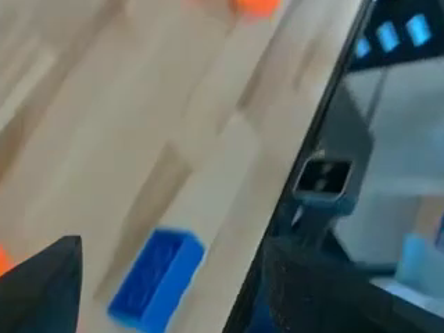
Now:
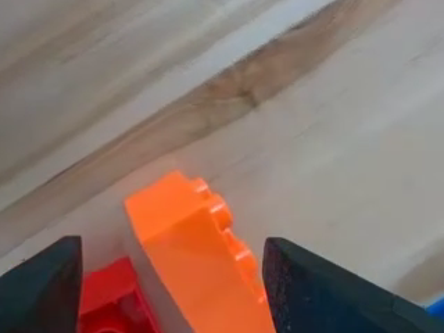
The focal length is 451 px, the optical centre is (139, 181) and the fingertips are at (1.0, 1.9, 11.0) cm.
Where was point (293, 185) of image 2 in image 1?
[34, 222]
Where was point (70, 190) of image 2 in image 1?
out of view
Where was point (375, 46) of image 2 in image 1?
[44, 135]
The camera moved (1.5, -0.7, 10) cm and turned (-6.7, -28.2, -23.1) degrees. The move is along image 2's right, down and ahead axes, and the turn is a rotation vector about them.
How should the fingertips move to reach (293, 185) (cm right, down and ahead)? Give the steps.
Same point in image 1: (34, 222)
Lens distortion: small
Without the rotation = (34, 222) rotated by (6.7, 28.2, 23.1) degrees = (258, 170)
Parallax in x = 258 − 293 = -35 px
Pixels from centre = 258 − 139 = 119 px
Depth = (focal length × move right − pixels from centre × move ahead) / parallax = (451 × 1.5 − 119 × 10) / (-35) = (676.5 − 1190) / (-35) = -513.5 / (-35) = 14.7 cm
Right of the camera = (x − centre x) × depth / focal length = (293 − 139) × 14.7 / 451 = 5.0 cm
Down from the camera = (y − centre y) × depth / focal length = (185 − 181) × 14.7 / 451 = 0.1 cm
From the fingertips = (right, down, depth) − fingertips = (5.0, 0.1, 14.7) − (1.0, 1.9, 11.0) = (4.0, -1.8, 3.7) cm
Between the fingers? no
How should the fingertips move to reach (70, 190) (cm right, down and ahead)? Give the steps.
Same point in image 1: out of view, so can't triangulate
Depth by eye ≈ 13.6 cm
Right of the camera = (x − centre x) × depth / focal length = (70 − 139) × 13.6 / 451 = -2.1 cm
Down from the camera = (y − centre y) × depth / focal length = (190 − 181) × 13.6 / 451 = 0.3 cm
From the fingertips = (right, down, depth) − fingertips = (-2.1, 0.3, 13.6) − (1.0, 1.9, 11.0) = (-3.1, -1.6, 2.6) cm
Between the fingers? no
